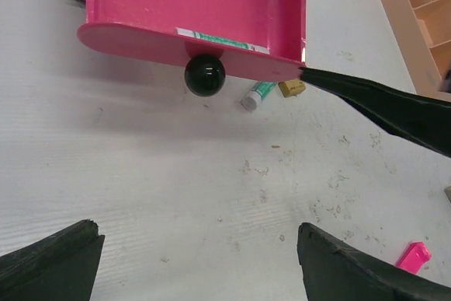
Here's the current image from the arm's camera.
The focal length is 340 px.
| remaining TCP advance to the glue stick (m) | 0.247 |
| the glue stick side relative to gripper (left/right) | right |
